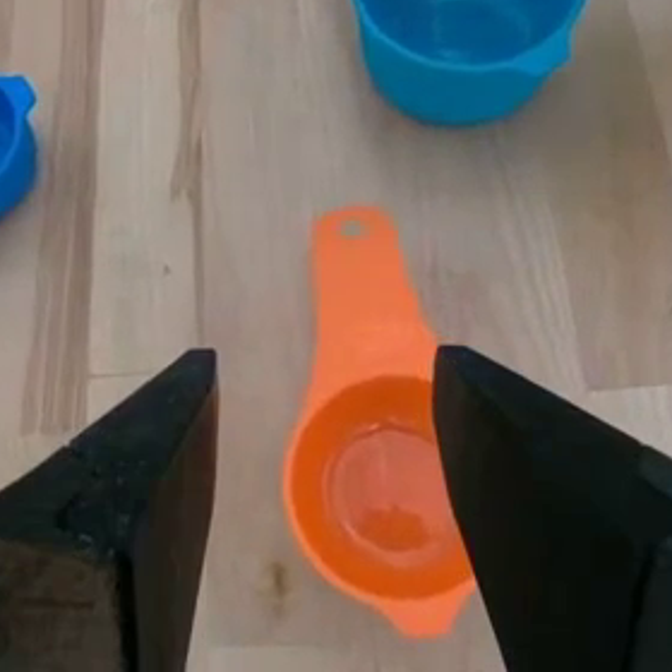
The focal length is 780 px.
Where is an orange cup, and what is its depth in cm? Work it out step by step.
Pixel: (366, 490)
Edges: (327, 214), (392, 621)
Size in the image = √((392 - 327)² + (621 - 214)²) = 412 px
Actual size ≈ 13.7 cm
Depth = focal length · actual size / size in the image = 780 · 13.7 / 412 = 25.9 cm
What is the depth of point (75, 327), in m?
0.316
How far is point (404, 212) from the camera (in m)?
0.311
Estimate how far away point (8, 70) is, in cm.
36.9
